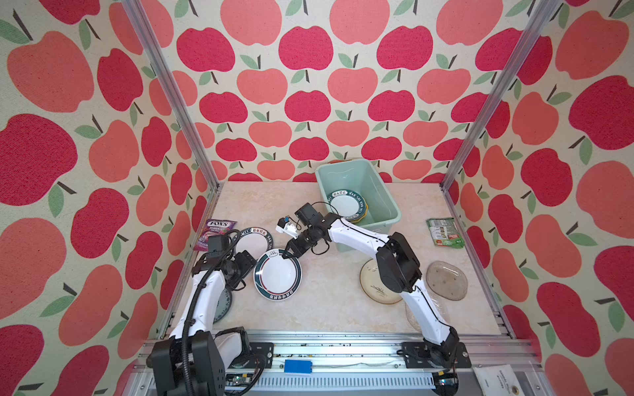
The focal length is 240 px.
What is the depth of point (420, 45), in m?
0.817
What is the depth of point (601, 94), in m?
0.576
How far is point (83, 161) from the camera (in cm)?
56.3
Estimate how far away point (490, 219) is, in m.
0.948
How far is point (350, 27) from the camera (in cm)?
78.4
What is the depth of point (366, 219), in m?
1.094
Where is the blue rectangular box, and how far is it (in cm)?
(296, 365), 71.6 cm
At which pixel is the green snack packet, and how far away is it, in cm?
(444, 232), 103.5 cm
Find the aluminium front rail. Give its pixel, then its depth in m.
(532, 362), 0.743 m
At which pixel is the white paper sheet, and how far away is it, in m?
(493, 380), 0.702 m
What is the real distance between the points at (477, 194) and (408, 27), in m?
0.697
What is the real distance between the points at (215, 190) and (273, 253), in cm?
56.9
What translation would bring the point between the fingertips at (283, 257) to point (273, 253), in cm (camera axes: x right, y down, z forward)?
-3.8, -1.5, 0.0
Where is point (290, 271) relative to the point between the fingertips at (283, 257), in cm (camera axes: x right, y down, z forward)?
2.6, 4.5, -2.3
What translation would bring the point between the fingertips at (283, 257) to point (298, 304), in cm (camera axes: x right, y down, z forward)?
5.5, 15.9, -3.7
